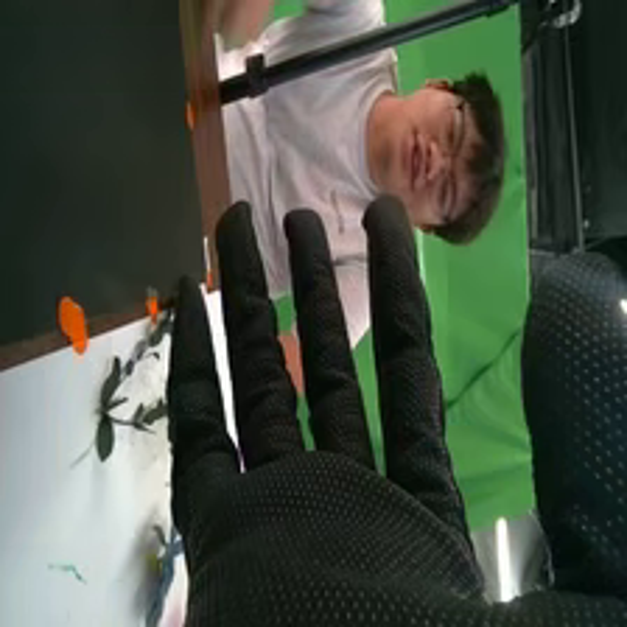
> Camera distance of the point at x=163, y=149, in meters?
The point at x=163, y=149 sits about 0.318 m away.
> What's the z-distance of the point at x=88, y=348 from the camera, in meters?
I'd estimate 0.199 m.
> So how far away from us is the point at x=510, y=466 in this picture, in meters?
Somewhere near 1.662 m.
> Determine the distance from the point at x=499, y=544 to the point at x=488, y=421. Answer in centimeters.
The distance is about 192.4 cm.
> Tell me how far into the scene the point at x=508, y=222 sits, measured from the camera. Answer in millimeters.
Estimated at 1599 mm.
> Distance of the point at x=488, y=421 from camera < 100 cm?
no
